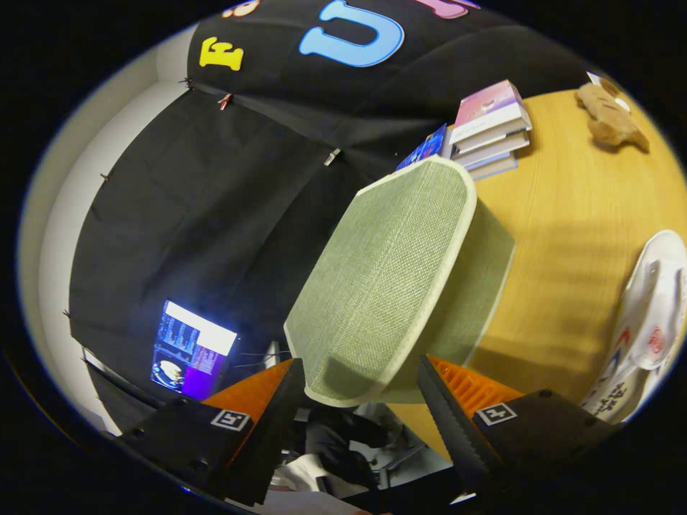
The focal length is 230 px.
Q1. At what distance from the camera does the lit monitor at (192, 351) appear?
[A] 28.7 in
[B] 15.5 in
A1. A

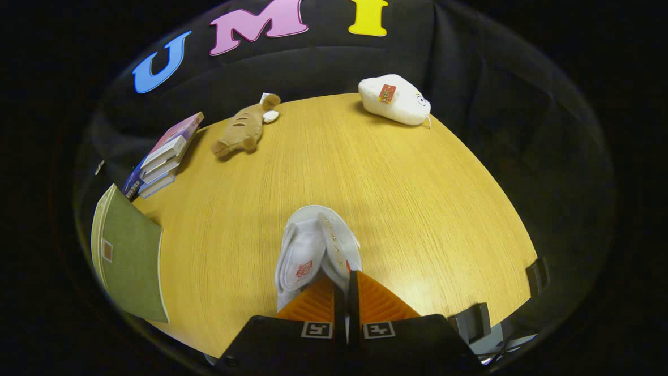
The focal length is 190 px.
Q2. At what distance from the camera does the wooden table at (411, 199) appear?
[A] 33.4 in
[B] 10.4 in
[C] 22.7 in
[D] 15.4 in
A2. B

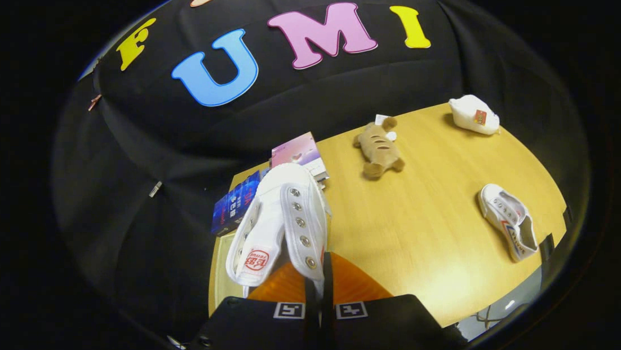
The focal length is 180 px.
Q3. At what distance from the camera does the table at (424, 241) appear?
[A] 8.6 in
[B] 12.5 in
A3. B

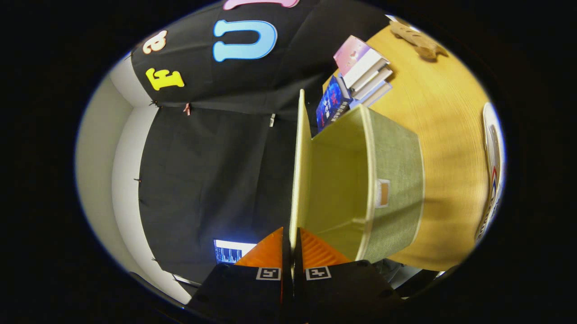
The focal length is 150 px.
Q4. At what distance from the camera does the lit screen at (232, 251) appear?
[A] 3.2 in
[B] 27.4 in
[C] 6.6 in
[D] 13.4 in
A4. B

